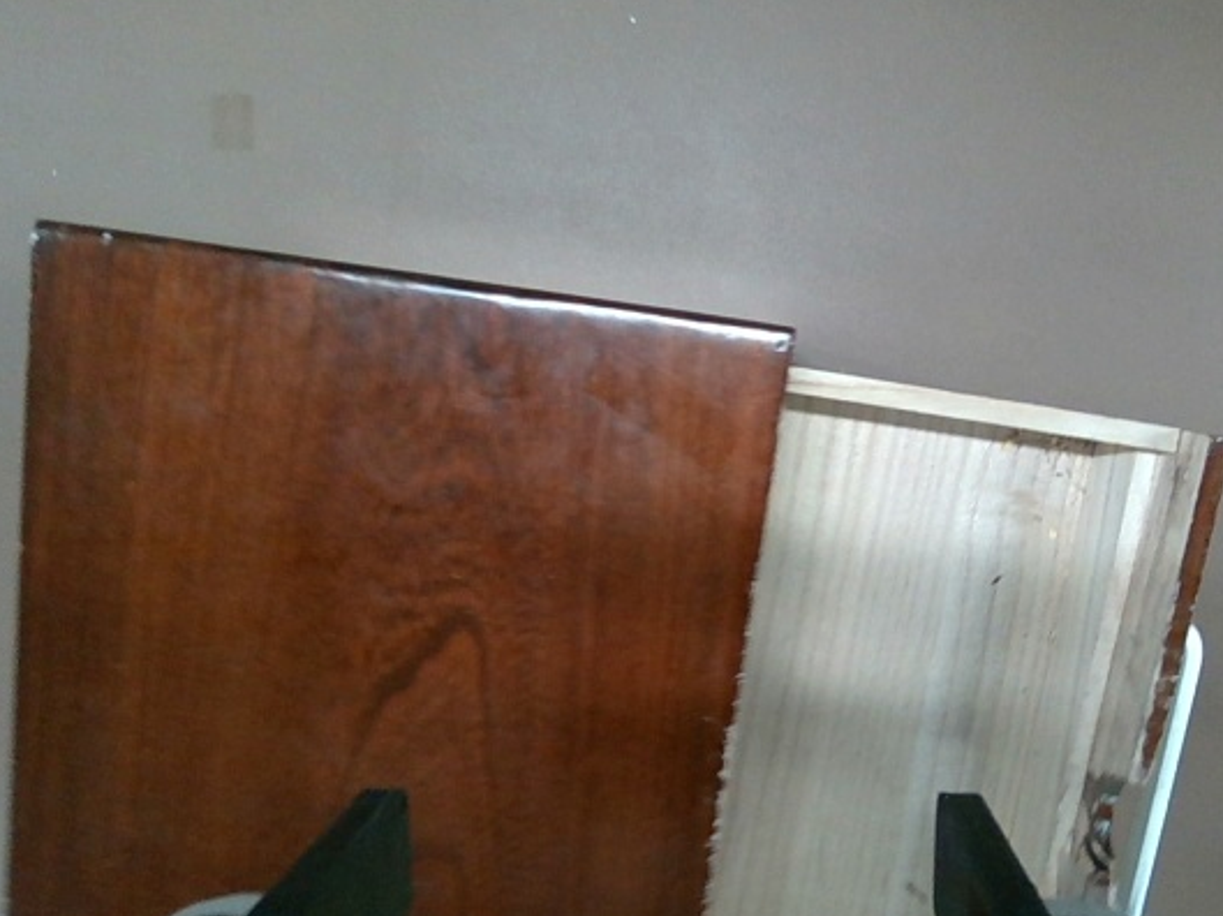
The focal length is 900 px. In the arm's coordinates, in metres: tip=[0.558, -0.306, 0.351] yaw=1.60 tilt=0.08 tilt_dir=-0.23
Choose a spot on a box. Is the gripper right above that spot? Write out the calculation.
Box: at (380, 651)
Going straight down, the gripper lands at: (709, 584)
Offset right in the picture: about -0.117 m
Offset up in the picture: about -0.023 m
Picture right, in the arm's axes = (cos(yaw), sin(yaw)) = (cos(1.60), sin(1.60)) = (-0.029, 1.000)
Picture up, in the arm's axes = (-sin(yaw), cos(yaw)) = (-1.000, -0.029)
Move = offset right * picture right + offset up * picture up = -0.117 * (-0.029, 1.000) + (-0.023) * (-1.000, -0.029) = (0.026, -0.116) m
Goal = tip + move = (0.558, -0.306) + (0.026, -0.116) = (0.584, -0.422) m
Distance to move = sqrt(0.026^2 + (-0.116)^2) = 0.119 m
Lined up (within 0.02 m)? 0.119 >= 0.02, so no
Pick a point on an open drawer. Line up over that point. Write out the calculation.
Open drawer: at (932, 676)
Going straight down, the gripper lands at: (709, 584)
Offset right in the picture: about 0.097 m
Offset up in the picture: about -0.073 m
Picture right, in the arm's axes = (cos(yaw), sin(yaw)) = (cos(1.60), sin(1.60)) = (-0.029, 1.000)
Picture up, in the arm's axes = (-sin(yaw), cos(yaw)) = (-1.000, -0.029)
Move = offset right * picture right + offset up * picture up = 0.097 * (-0.029, 1.000) + (-0.073) * (-1.000, -0.029) = (0.070, 0.099) m
Goal = tip + move = (0.558, -0.306) + (0.070, 0.099) = (0.628, -0.207) m
Distance to move = sqrt(0.070^2 + 0.099^2) = 0.121 m
Already lined up (within 0.02 m)? 0.121 >= 0.02, so no
